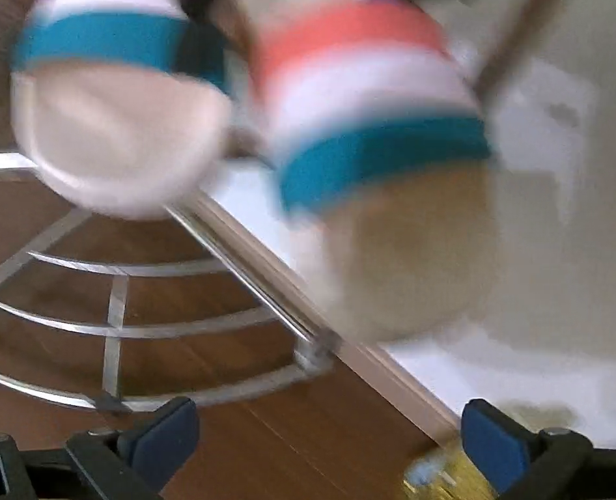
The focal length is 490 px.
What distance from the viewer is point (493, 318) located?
46.2cm

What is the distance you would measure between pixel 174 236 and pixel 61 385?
25.2cm

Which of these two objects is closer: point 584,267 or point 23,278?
point 584,267

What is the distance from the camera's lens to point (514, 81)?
30.7 cm

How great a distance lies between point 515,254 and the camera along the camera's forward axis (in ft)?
1.31

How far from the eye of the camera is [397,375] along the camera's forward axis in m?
0.62

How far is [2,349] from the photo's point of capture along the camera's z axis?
0.52m

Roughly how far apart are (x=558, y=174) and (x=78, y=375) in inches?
21.83

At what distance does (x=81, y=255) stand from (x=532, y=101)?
0.57 m

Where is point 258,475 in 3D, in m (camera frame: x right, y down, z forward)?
(-0.060, 0.261, 0.520)

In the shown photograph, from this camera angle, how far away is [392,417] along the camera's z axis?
0.59 m

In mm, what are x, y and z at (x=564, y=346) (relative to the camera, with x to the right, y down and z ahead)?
(246, 89, 412)

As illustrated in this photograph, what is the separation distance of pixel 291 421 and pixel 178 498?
6.55 inches

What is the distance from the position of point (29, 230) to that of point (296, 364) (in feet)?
1.38

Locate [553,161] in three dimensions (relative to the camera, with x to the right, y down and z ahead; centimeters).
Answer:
(18.0, -6.9, 32.3)

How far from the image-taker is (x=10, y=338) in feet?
1.75

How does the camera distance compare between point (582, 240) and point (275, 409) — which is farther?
point (275, 409)

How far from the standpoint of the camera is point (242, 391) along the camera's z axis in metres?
0.56

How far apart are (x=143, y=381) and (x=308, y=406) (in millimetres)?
205

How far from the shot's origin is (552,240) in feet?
1.19

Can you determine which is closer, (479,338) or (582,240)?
(582,240)
